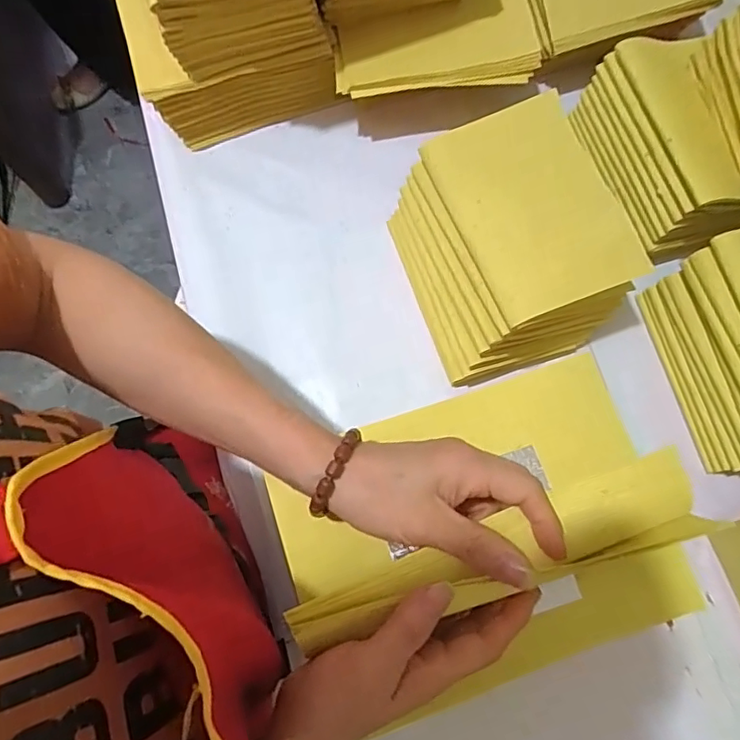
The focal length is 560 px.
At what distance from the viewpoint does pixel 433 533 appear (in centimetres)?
27.4

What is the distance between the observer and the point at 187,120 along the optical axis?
0.498 metres

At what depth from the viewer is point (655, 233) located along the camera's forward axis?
0.456 metres

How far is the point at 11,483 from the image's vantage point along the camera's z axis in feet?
0.576

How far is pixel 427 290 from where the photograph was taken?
1.524 ft

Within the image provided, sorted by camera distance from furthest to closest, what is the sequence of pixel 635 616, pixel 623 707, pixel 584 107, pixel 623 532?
1. pixel 584 107
2. pixel 623 707
3. pixel 635 616
4. pixel 623 532

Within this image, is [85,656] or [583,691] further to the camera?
[583,691]

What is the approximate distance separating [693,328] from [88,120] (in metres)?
1.752

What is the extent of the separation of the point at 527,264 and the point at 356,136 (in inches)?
9.49

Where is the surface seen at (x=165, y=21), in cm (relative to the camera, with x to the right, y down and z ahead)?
(-14.9, -25.4, 40.6)

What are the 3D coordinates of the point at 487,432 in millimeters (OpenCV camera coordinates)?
(76, 41, 359)

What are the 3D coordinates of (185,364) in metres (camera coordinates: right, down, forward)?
(-0.098, -0.003, 0.295)

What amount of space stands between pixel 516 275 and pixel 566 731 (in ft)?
1.093

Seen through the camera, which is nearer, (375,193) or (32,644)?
(32,644)

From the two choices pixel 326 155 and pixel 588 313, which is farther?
pixel 326 155

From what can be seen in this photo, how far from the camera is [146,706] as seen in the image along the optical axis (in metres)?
0.199

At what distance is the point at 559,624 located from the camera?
329 millimetres

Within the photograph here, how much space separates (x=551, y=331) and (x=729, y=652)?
0.273m

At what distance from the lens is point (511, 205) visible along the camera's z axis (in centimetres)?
40.4

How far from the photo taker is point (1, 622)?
0.165 metres

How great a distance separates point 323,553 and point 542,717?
0.233m

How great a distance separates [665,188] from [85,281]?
41.8 cm

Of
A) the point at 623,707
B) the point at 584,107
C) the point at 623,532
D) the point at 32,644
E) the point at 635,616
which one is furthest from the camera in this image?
the point at 584,107
